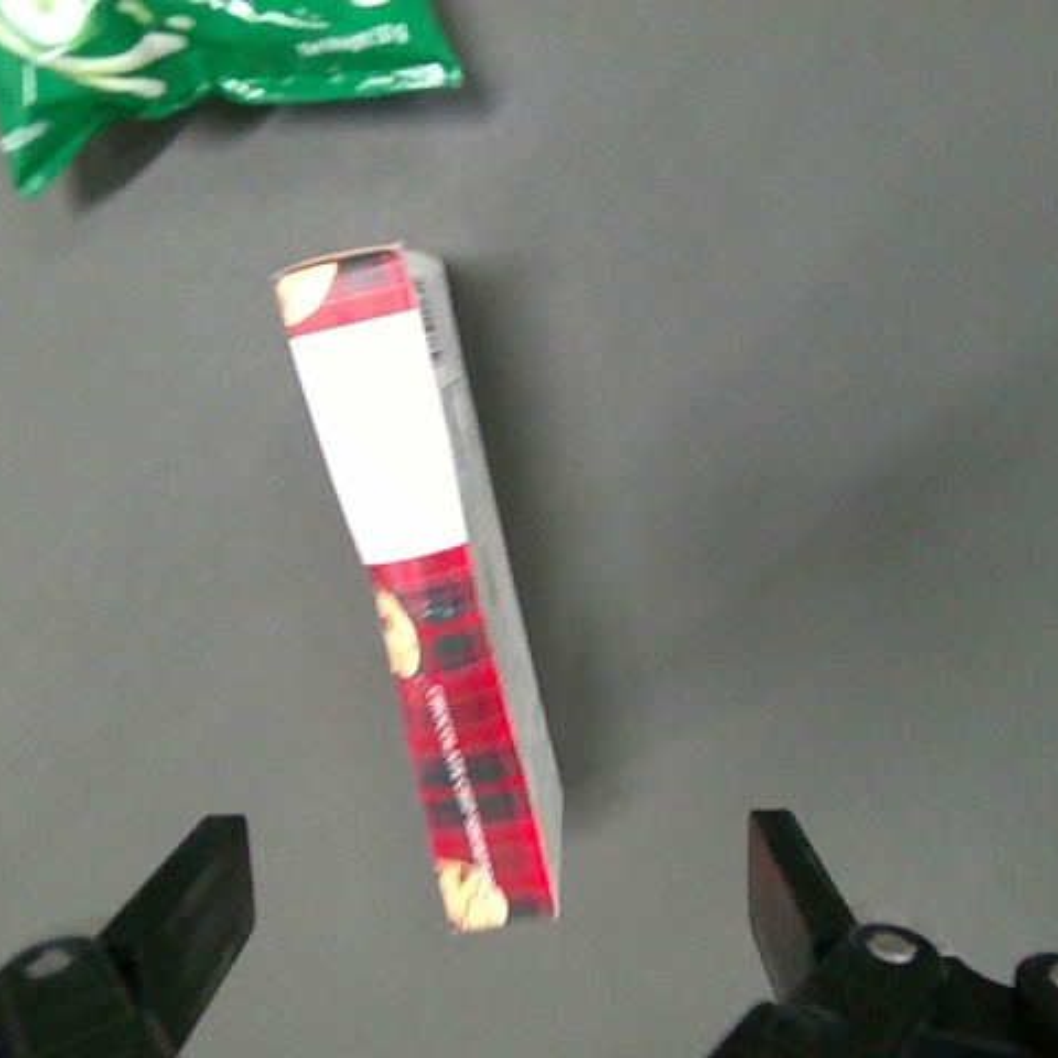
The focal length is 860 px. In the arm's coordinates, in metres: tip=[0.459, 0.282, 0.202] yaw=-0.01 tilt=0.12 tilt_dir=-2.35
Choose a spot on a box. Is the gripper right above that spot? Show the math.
Box: at (375, 342)
Where the gripper would land: (564, 544)
Offset right in the picture ≈ -0.049 m
Offset up in the picture ≈ 0.086 m
Picture right, in the arm's axes = (cos(yaw), sin(yaw)) = (cos(-0.01), sin(-0.01)) = (1.000, -0.010)
Picture up, in the arm's axes = (-sin(yaw), cos(yaw)) = (0.010, 1.000)
Move = offset right * picture right + offset up * picture up = -0.049 * (1.000, -0.010) + 0.086 * (0.010, 1.000) = (-0.048, 0.086) m
Goal = tip + move = (0.459, 0.282) + (-0.048, 0.086) = (0.411, 0.368) m
Distance to move = sqrt((-0.048)^2 + 0.086^2) = 0.098 m
Lined up (within 0.02 m)? 0.098 >= 0.02, so no
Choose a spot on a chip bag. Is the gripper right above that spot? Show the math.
Chip bag: at (71, 67)
Where the gripper would land: (564, 544)
Offset right in the picture ≈ -0.148 m
Offset up in the picture ≈ 0.170 m
Picture right, in the arm's axes = (cos(yaw), sin(yaw)) = (cos(-0.01), sin(-0.01)) = (1.000, -0.010)
Picture up, in the arm's axes = (-sin(yaw), cos(yaw)) = (0.010, 1.000)
Move = offset right * picture right + offset up * picture up = -0.148 * (1.000, -0.010) + 0.170 * (0.010, 1.000) = (-0.146, 0.171) m
Goal = tip + move = (0.459, 0.282) + (-0.146, 0.171) = (0.313, 0.453) m
Distance to move = sqrt((-0.146)^2 + 0.171^2) = 0.225 m
Lined up (within 0.02 m)? 0.225 >= 0.02, so no
